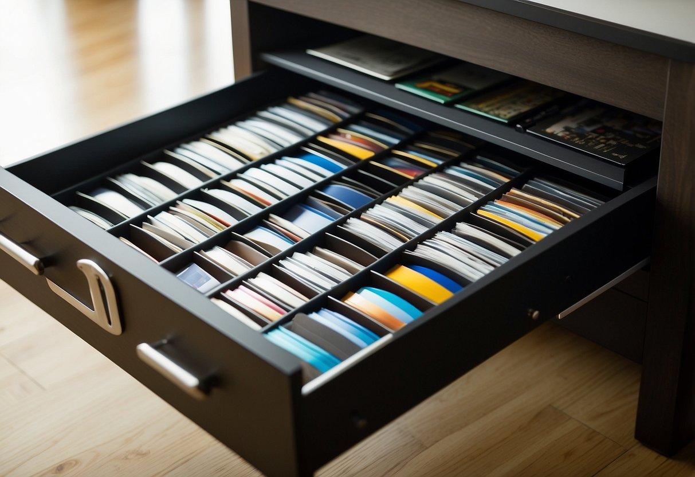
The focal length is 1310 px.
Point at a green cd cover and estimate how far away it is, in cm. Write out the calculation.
Pixel: (454, 82)
Endpoints: (398, 88), (509, 75)
Span in pixels = √((509 - 398)² + (88 - 75)²) = 112 px
Physical span ≈ 14.8 cm
Distance = focal length × physical span / span in pixels = 1310 × 14.8 / 112 = 173.1 cm
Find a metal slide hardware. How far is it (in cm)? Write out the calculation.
Pixel: (98, 297)
Endpoints: (77, 261), (121, 332)
Span in pixels = √((121 - 77)² + (332 - 261)²) = 84 px
Physical span ≈ 8.7 cm
Distance = focal length × physical span / span in pixels = 1310 × 8.7 / 84 = 135.7 cm
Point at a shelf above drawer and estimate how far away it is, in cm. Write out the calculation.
Pixel: (462, 120)
Endpoints: (261, 55), (642, 178)
Span in pixels = √((642 - 261)² + (178 - 55)²) = 400 px
Physical span ≈ 49.3 cm
Distance = focal length × physical span / span in pixels = 1310 × 49.3 / 400 = 161.5 cm
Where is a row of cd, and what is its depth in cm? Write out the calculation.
Pixel: (402, 277)
Endpoints: (255, 327), (603, 196)
Span in pixels = √((603 - 255)² + (327 - 196)²) = 372 px
Physical span ≈ 40.9 cm
Distance = focal length × physical span / span in pixels = 1310 × 40.9 / 372 = 144.0 cm
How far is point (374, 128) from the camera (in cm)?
177.7
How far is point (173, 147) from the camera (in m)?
1.726
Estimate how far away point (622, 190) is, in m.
1.483
